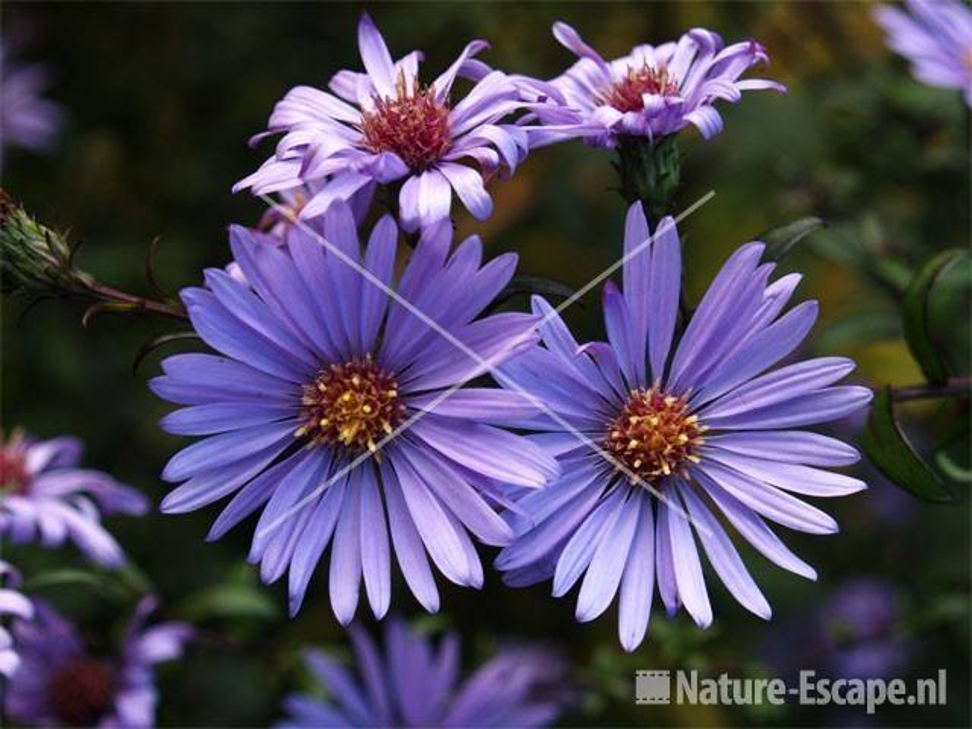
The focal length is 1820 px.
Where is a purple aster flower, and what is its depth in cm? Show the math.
Pixel: (676, 438)
Edge pixels: (594, 617), (761, 246)
Size in the image = √((761 - 594)² + (617 - 246)²) = 407 px
Real size ≈ 3.5 cm
Depth = focal length × real size / size in the image = 1820 × 3.5 / 407 = 15.7 cm
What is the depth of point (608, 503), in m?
0.156
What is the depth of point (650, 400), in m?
0.164
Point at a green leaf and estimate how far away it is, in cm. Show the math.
Pixel: (921, 316)
Edge pixels: (925, 377), (936, 255)
Size in the image = √((936 - 925)² + (377 - 255)²) = 122 px
Real size ≈ 1.2 cm
Depth = focal length × real size / size in the image = 1820 × 1.2 / 122 = 17.9 cm
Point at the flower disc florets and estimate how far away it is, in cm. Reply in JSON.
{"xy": [351, 406], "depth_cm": 16.1}
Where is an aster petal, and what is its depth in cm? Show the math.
Pixel: (662, 293)
Edge pixels: (658, 378), (669, 217)
Size in the image = √((669 - 658)² + (378 - 217)²) = 161 px
Real size ≈ 1.4 cm
Depth = focal length × real size / size in the image = 1820 × 1.4 / 161 = 15.8 cm
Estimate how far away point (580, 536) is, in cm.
15.3
